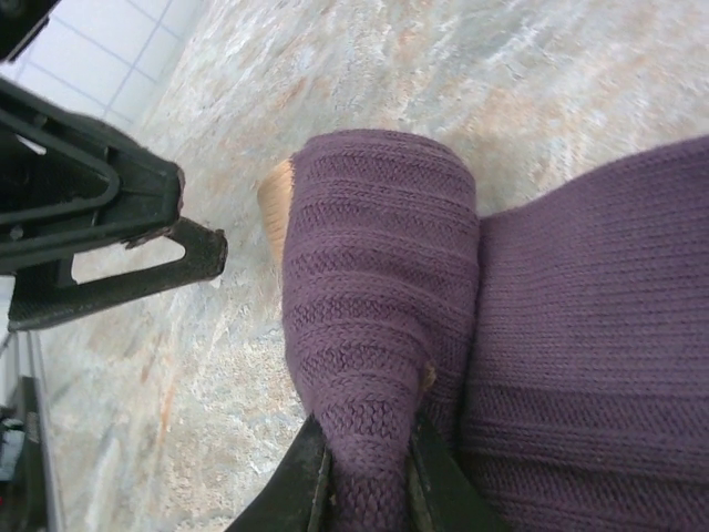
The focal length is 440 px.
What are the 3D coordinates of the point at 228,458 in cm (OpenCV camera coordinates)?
(-2.4, 3.6, 8.0)

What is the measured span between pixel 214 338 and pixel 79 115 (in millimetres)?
128

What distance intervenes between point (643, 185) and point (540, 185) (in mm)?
29

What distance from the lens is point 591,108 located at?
11.5cm

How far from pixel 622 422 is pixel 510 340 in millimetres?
27

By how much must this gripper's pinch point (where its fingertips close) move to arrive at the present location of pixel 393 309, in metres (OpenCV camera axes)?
(0.005, -0.026, -0.006)

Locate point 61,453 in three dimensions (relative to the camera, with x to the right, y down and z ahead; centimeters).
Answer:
(-20.1, 12.6, 28.9)

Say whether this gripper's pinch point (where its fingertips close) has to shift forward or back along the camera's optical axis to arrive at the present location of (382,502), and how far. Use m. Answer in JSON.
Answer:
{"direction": "back", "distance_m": 0.027}

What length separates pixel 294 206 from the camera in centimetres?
10.6

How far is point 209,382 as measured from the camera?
0.637 ft

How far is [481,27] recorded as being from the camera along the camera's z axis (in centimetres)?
15.9

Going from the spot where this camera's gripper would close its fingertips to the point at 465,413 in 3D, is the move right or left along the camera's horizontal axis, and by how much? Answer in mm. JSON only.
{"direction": "right", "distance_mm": 22}

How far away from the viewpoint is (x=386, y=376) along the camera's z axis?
0.081 metres

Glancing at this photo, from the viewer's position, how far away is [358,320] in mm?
86

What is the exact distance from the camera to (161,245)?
0.998 feet

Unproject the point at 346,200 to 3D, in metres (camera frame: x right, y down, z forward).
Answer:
(-0.003, -0.015, 0.100)

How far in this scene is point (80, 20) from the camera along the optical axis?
0.531 metres

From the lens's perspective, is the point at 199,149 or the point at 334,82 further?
the point at 199,149

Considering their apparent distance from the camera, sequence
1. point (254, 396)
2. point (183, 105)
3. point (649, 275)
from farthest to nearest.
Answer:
point (183, 105)
point (254, 396)
point (649, 275)

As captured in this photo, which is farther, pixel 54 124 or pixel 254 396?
pixel 254 396

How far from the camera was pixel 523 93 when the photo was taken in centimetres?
13.3

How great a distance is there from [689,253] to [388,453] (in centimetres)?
6.7

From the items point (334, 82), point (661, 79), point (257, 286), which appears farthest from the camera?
point (334, 82)

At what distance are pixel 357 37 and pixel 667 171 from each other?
17.9 cm

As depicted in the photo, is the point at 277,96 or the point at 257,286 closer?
the point at 257,286

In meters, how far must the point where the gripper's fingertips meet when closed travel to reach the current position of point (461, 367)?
0.025

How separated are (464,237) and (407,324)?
29mm
